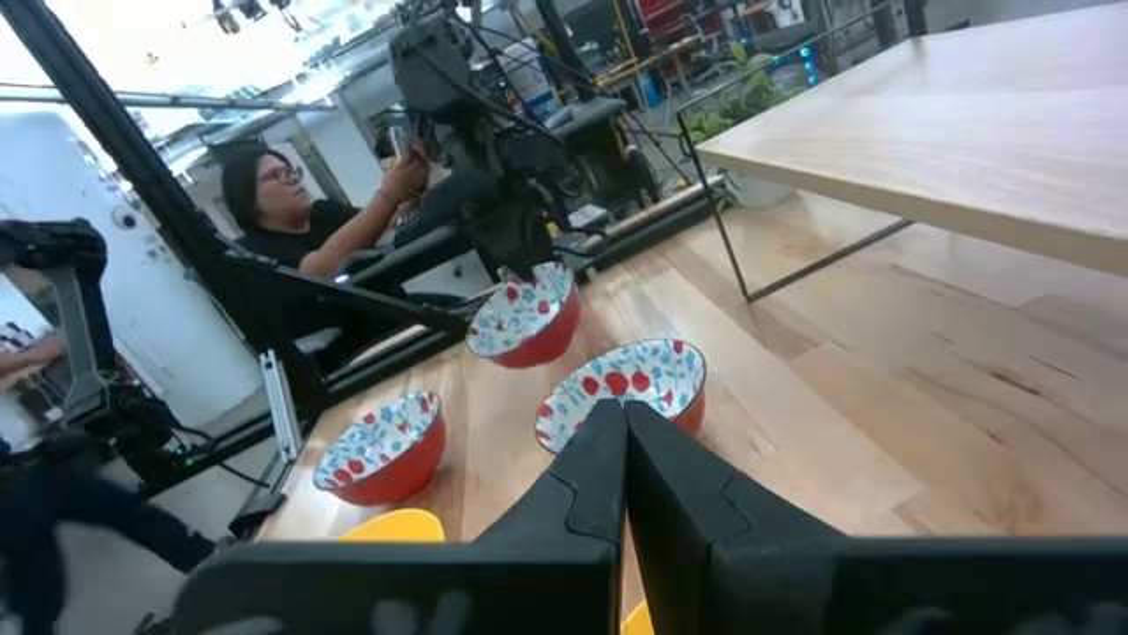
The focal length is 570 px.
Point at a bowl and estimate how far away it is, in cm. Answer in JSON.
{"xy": [390, 433], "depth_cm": 52.9}
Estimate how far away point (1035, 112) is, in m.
0.23
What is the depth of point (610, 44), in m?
4.46
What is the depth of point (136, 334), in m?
3.65
